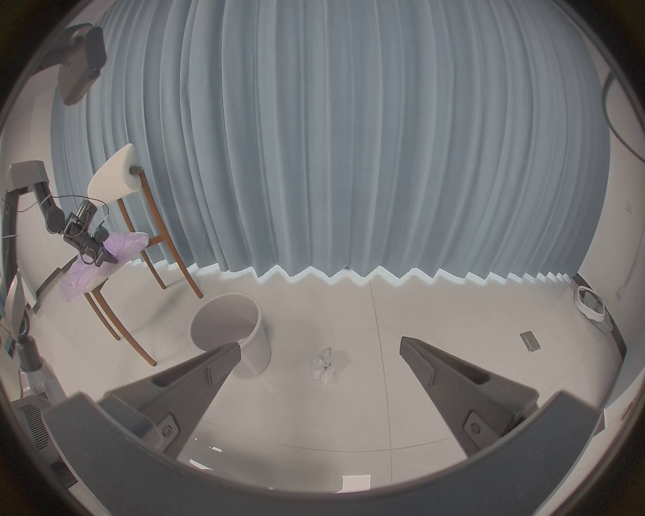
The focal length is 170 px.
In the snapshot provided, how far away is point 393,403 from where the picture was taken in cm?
41.3

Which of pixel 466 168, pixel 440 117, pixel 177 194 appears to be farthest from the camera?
pixel 177 194

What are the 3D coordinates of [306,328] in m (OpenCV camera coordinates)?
(-0.059, 0.282, 0.669)

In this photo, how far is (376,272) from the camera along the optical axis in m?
0.916

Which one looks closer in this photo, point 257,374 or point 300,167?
point 257,374

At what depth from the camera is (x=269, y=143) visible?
2.004ft

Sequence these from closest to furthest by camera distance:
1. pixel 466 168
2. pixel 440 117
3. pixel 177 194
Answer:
pixel 440 117 < pixel 466 168 < pixel 177 194

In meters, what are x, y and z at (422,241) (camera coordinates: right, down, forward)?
(0.477, -0.083, 0.750)

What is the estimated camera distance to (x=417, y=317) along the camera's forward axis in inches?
26.00

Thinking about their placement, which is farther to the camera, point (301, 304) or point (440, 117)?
point (301, 304)

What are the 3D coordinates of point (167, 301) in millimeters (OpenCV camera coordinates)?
(-883, 243, 772)

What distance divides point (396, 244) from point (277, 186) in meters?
0.610

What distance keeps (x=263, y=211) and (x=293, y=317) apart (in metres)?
0.512

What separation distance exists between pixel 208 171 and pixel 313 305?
0.781m

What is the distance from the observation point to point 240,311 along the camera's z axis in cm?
57.6

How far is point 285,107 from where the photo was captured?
1.659ft

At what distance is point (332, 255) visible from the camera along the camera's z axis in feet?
2.757

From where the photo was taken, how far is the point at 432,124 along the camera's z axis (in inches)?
17.66

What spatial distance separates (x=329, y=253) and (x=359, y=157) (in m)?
0.444

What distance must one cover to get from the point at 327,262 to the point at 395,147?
601 millimetres

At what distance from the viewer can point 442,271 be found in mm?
880

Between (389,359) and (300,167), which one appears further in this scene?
(300,167)

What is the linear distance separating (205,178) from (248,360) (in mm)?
773
